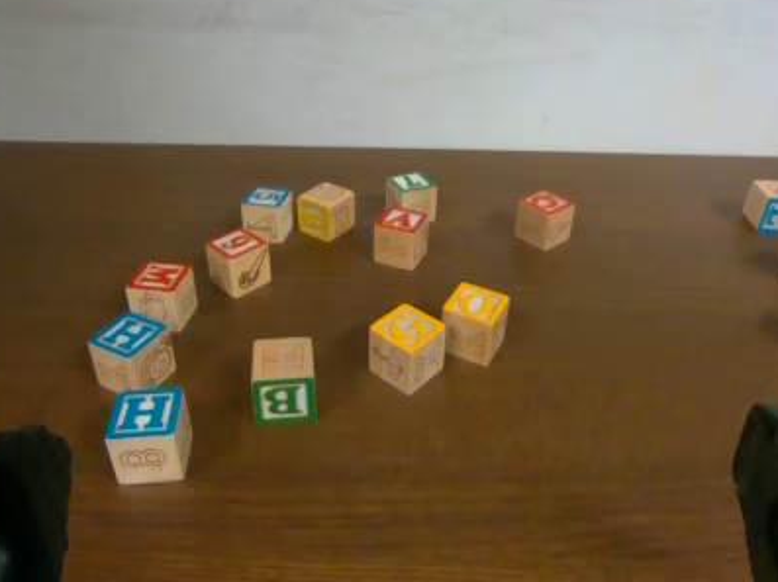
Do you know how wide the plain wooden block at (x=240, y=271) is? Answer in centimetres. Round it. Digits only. 4
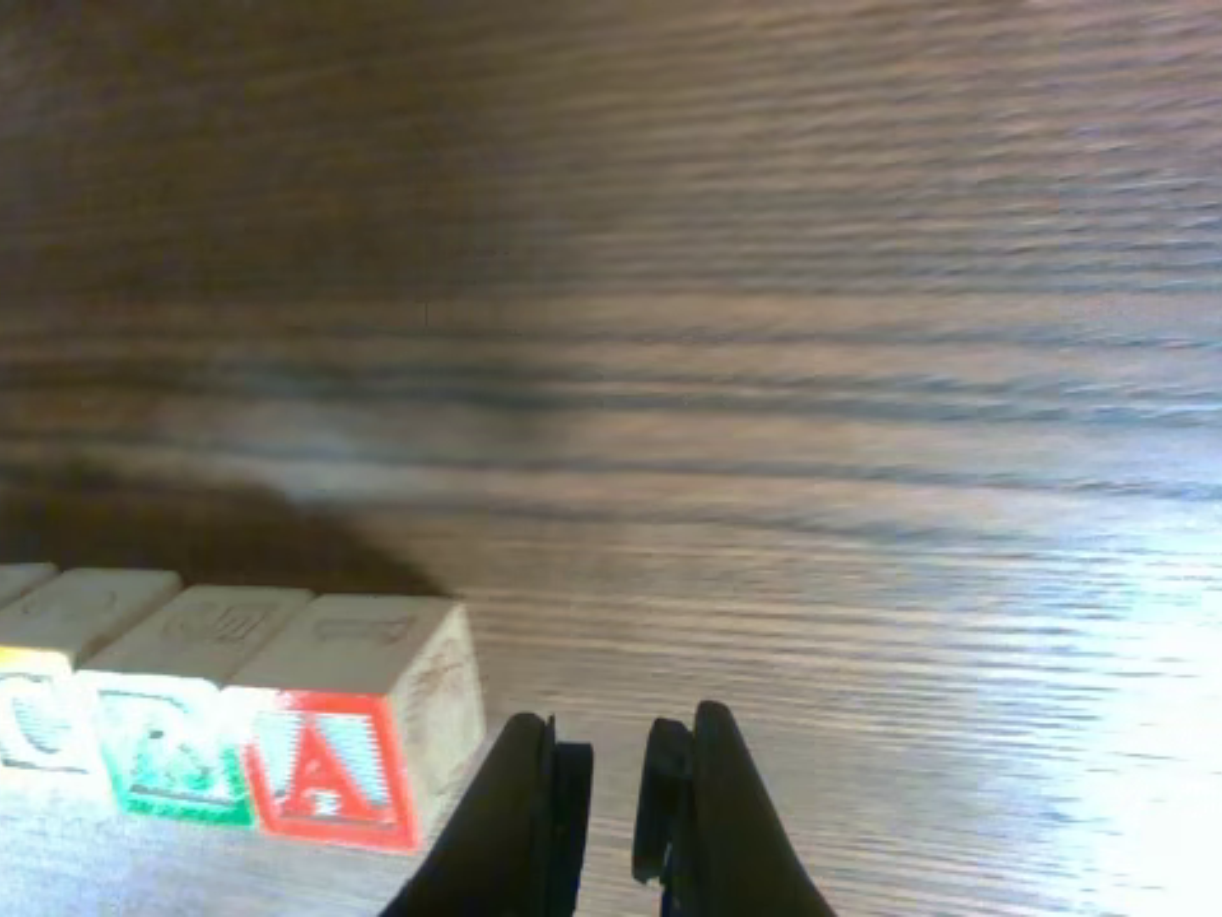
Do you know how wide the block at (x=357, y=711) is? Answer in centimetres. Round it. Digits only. 4
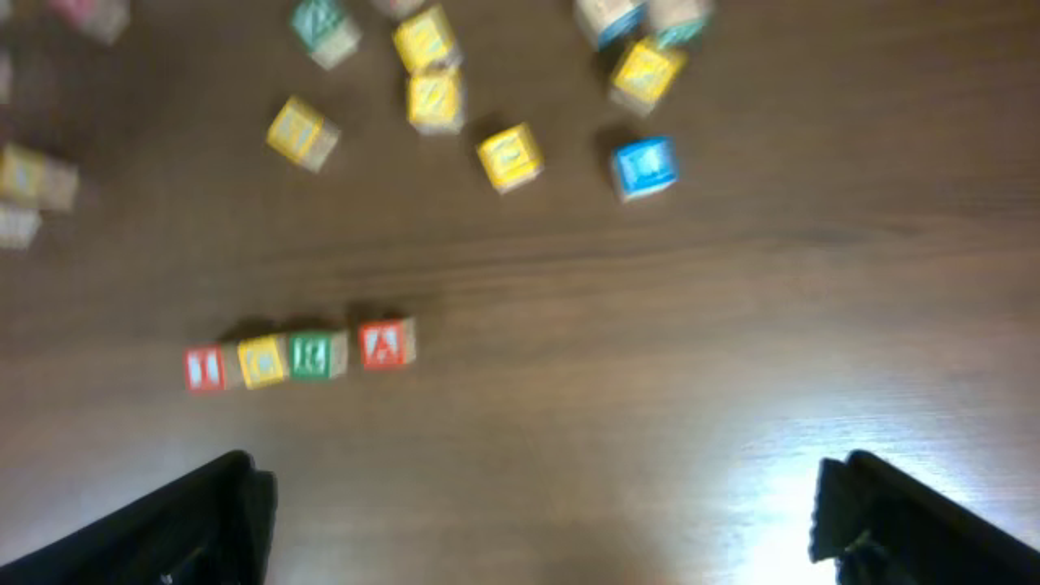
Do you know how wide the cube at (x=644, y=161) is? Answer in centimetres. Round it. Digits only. 4
